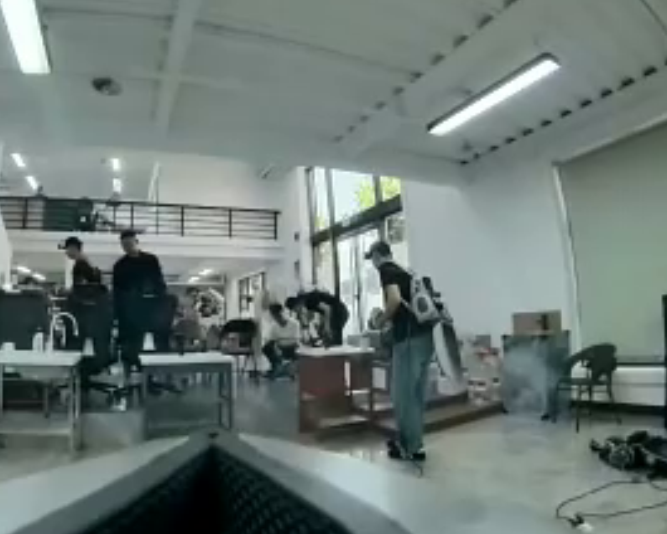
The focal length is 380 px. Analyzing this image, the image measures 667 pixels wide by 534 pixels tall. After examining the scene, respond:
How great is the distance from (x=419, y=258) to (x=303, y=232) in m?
1.94

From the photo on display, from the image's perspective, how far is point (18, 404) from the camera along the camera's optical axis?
2.44 metres

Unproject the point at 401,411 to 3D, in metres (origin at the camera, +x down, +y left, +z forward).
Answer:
(1.096, -0.549, 2.931)

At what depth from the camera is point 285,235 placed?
6526 mm

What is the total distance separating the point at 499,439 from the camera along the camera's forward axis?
3.33 metres

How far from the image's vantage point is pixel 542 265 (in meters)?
4.47

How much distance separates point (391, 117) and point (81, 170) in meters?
4.50

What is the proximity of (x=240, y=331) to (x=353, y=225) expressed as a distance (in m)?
2.90

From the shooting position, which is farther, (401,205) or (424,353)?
(401,205)

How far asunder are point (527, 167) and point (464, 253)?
54.43 inches

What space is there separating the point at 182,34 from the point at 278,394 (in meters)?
3.54

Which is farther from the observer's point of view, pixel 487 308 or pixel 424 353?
pixel 487 308

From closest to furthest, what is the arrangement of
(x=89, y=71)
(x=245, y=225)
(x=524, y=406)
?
(x=89, y=71)
(x=524, y=406)
(x=245, y=225)

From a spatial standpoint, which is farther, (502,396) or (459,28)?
(502,396)

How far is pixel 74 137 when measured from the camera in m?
2.80

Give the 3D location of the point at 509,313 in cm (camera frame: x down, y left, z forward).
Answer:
(57.2, -220.0, 482.2)

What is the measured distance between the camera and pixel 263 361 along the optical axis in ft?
17.39

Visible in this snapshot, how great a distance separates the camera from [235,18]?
214.5 cm

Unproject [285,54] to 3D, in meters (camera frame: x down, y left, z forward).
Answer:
(-1.580, 0.286, 2.612)

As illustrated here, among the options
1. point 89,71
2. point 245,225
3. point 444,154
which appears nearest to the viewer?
point 89,71

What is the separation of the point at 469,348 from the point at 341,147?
2828 millimetres

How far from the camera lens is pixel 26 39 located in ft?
4.71

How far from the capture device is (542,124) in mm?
4148
